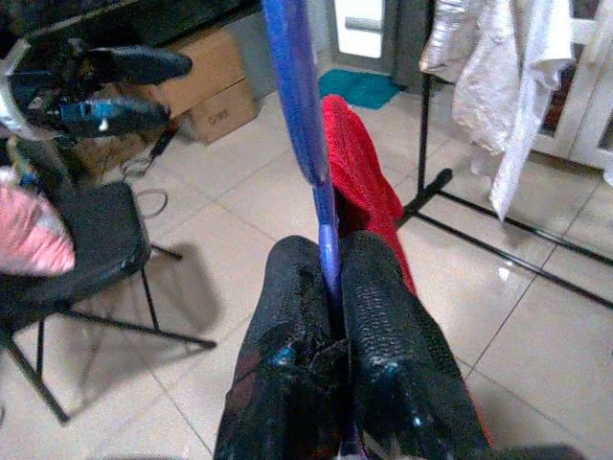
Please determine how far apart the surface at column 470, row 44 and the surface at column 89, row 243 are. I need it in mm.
My estimate is 962 mm.

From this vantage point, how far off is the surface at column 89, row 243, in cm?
88.9 cm from the camera.

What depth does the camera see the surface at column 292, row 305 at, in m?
The depth is 0.066 m.

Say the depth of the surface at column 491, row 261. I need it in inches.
Close to 43.9 in.

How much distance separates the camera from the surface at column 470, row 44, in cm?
It's 83.8 cm away.

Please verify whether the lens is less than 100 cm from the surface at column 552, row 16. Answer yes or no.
yes

